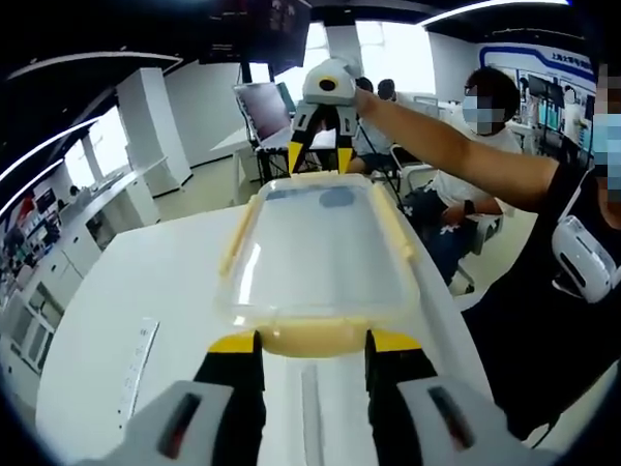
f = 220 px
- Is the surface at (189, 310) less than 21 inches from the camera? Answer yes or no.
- yes
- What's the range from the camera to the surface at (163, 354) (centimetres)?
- 29.1 centimetres
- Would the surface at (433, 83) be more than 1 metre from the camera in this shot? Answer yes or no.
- yes
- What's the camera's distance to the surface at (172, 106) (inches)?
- 137.8 inches
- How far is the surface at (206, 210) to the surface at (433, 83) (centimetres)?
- 522.7 centimetres
